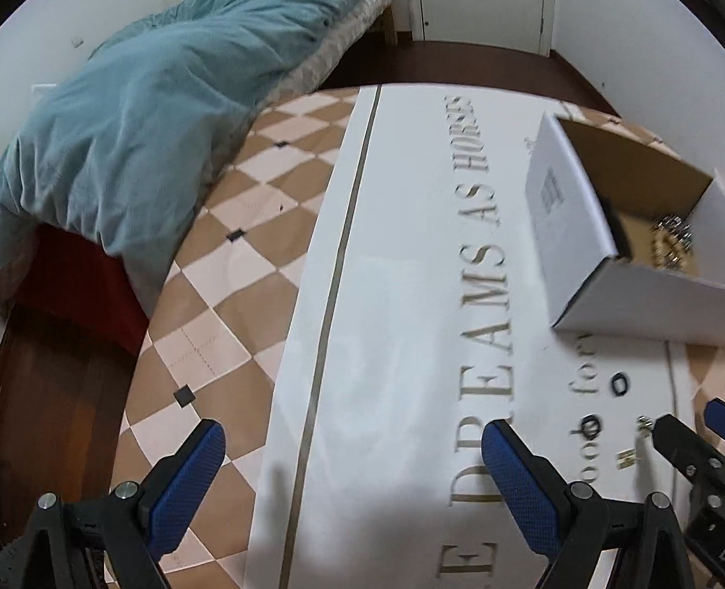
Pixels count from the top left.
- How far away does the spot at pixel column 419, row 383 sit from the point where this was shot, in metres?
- around 0.154 m
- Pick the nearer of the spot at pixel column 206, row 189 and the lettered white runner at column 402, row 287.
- the lettered white runner at column 402, row 287
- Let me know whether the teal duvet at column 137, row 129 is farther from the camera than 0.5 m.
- no
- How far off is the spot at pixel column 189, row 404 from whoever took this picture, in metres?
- around 0.161 m
